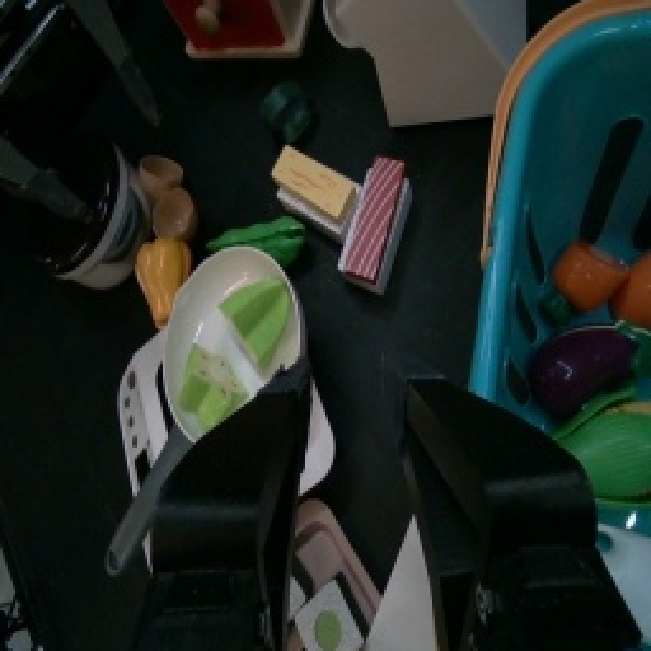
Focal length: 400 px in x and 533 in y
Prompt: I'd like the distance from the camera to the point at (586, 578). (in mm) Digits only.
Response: 68

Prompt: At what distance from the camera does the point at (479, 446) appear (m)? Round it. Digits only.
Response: 0.08

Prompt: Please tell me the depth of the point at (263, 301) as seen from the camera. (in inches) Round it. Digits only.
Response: 12

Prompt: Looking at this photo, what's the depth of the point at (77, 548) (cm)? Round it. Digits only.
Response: 39

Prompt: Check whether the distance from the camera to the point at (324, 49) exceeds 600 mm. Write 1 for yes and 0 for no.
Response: 0

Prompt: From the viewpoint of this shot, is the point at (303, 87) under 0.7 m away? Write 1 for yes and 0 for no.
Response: 1

